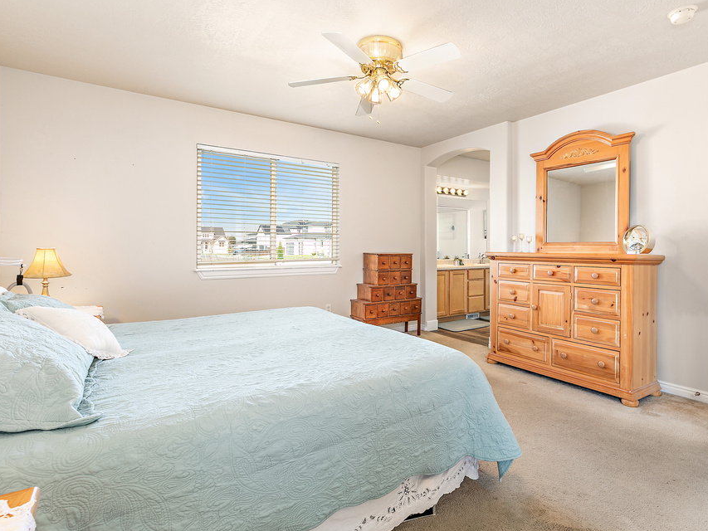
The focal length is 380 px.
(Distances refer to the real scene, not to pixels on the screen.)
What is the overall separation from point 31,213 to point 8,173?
335 millimetres

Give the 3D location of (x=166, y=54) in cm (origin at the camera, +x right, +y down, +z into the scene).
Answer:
(-136, -155, 291)

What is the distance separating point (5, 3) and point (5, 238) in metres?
1.76

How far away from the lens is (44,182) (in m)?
3.40

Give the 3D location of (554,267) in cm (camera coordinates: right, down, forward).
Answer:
(177, 2, 324)

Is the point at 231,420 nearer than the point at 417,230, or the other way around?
the point at 231,420

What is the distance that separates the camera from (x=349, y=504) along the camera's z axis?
1.40 metres

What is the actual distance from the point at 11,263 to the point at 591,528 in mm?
3517

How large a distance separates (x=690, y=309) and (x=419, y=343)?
249cm

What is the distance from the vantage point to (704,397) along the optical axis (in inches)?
110

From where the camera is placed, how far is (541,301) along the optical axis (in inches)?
133

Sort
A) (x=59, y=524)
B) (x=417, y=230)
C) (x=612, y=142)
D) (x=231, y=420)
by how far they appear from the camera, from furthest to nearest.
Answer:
(x=417, y=230)
(x=612, y=142)
(x=231, y=420)
(x=59, y=524)

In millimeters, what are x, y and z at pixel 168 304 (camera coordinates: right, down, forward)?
(-1799, 376, 3892)

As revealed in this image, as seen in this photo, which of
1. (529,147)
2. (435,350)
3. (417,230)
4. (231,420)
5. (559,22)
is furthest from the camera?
(417,230)

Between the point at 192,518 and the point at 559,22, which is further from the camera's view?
the point at 559,22

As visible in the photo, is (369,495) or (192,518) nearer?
(192,518)

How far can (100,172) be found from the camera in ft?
11.8

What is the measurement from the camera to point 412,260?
16.7 feet

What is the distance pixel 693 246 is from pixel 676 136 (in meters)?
0.91

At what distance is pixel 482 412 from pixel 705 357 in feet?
7.75

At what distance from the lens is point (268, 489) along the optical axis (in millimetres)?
1256

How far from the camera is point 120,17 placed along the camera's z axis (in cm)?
248

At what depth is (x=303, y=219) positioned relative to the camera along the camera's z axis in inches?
184
